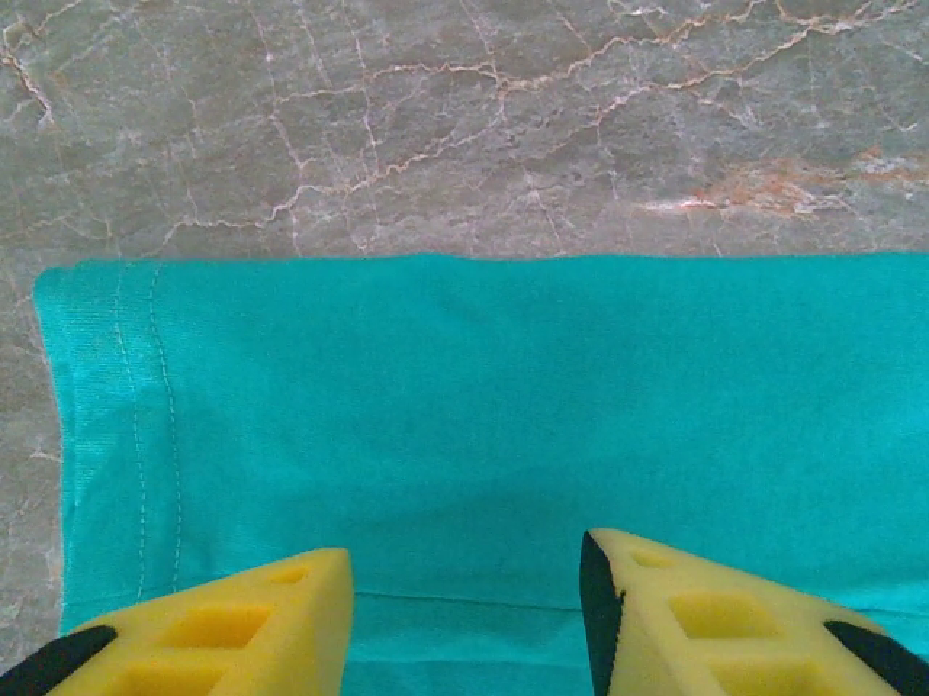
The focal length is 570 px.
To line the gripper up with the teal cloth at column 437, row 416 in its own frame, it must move 1 centimeter up.
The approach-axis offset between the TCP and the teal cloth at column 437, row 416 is 3 centimeters.
